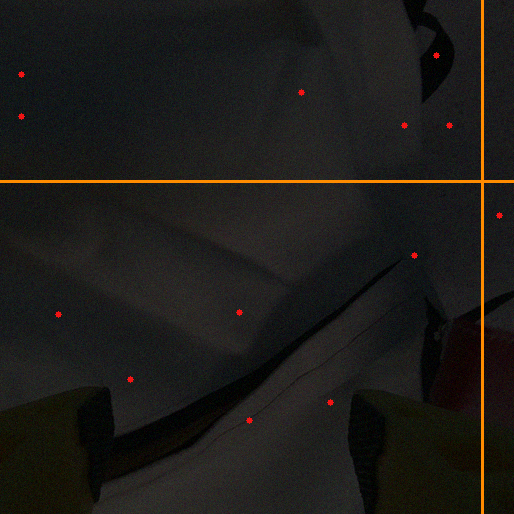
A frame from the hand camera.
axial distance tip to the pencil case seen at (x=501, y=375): 5.3 cm
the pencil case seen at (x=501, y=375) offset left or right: 10.3 cm to the right
